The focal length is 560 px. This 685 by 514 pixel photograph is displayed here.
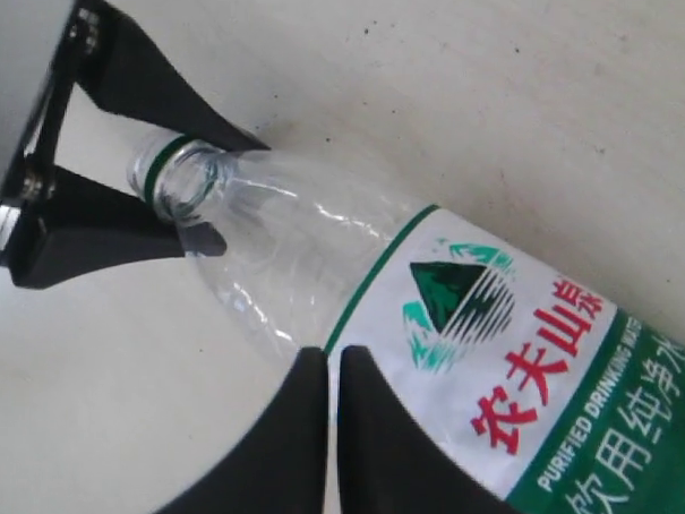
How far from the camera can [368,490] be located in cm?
6.8

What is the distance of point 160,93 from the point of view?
17.4cm

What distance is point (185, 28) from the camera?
229 millimetres

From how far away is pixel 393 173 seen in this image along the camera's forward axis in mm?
195

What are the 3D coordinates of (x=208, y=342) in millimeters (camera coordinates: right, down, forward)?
(-57, 36, 238)

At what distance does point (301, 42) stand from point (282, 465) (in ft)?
0.560

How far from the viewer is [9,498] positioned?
0.312m

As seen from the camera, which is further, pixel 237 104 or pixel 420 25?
pixel 237 104

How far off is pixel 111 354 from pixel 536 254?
0.649 ft

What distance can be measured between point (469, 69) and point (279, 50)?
0.074 metres

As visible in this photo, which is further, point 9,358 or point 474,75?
point 9,358

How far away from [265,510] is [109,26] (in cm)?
14.3

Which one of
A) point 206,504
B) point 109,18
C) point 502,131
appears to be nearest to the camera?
point 206,504

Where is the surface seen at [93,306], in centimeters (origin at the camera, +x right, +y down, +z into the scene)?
(-11.9, 2.4, 26.9)

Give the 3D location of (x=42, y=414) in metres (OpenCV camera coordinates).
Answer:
(-0.156, 0.082, 0.293)

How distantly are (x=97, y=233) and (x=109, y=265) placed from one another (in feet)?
0.059

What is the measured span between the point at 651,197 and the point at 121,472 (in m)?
0.251

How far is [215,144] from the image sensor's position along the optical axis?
197 millimetres

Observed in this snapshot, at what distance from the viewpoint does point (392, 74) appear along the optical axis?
0.192 meters

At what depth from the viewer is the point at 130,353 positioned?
0.260 metres

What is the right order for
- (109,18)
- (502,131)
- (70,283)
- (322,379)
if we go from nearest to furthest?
(322,379) → (109,18) → (502,131) → (70,283)

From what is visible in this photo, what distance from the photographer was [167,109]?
0.177 m

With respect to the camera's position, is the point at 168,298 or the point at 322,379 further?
the point at 168,298
